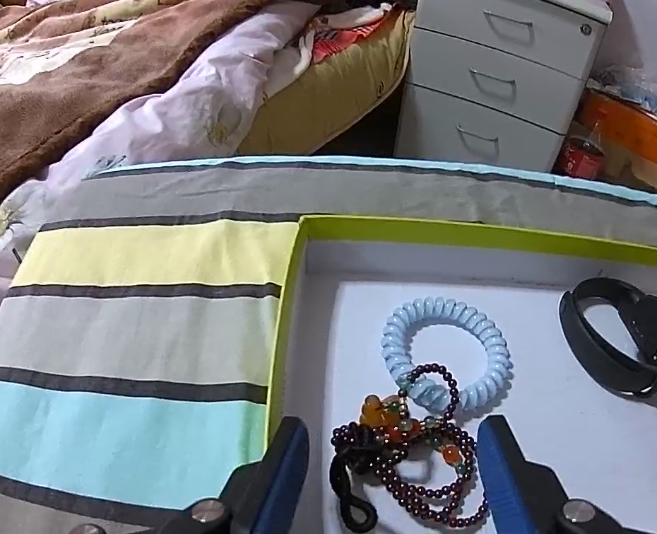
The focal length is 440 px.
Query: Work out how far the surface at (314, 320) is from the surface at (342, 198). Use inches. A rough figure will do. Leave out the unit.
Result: 3
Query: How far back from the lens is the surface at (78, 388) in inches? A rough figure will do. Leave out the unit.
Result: 6
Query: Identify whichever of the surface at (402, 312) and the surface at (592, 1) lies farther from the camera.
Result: surface at (592, 1)
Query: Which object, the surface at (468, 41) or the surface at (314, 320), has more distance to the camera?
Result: surface at (468, 41)
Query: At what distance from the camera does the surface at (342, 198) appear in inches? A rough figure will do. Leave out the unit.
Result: 10
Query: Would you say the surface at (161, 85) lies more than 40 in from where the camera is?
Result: No
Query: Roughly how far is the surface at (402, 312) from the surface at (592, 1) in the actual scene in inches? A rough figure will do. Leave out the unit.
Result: 37
